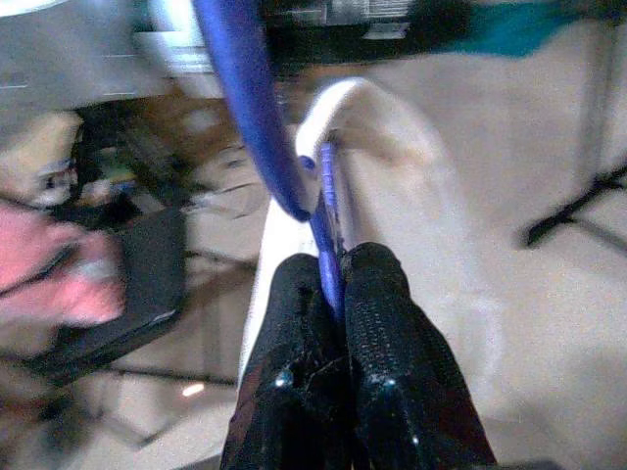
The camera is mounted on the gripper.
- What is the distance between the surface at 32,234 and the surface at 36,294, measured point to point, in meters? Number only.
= 0.131
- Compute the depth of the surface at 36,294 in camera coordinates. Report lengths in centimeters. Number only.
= 86.6
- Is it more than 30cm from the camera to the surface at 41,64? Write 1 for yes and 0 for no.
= 0
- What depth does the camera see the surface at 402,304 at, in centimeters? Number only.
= 6.9
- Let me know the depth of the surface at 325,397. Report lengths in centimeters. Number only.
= 6.0
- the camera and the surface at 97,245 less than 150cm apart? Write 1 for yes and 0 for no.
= 1
